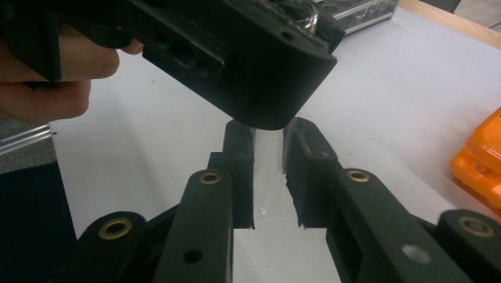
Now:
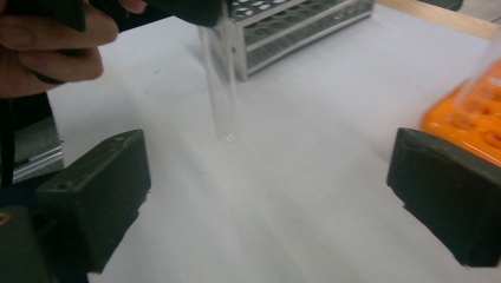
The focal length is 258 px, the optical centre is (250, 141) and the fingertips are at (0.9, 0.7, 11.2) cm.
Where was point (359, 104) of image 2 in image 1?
[388, 113]
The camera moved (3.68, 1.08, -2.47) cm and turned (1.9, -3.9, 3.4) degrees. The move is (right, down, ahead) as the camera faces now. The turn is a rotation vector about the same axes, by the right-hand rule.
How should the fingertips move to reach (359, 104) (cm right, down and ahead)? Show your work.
Same point in image 1: (388, 113)
Lens distortion: small
With the camera's turn undone = (388, 113) rotated by (-1.9, 3.9, -3.4) degrees = (409, 112)
Disparity in x = 409 - 359 = 50 px
Pixels from centre = 409 - 250 = 159 px
Depth = (focal length * move right - pixels from centre * move ahead) / disparity = (258 * 3.68 - 159 * (-2.47)) / 50 = (949.44 - (-392.73)) / 50 = 1342.17 / 50 = 26.8 cm
Right of the camera: about 11.5 cm
Down from the camera: about -3.9 cm
Offset = (right, down, depth) - fingertips = (11.5, -3.9, 26.8) - (0.9, 0.7, 11.2) = (10.6, -4.6, 15.6) cm
Between the fingers? no
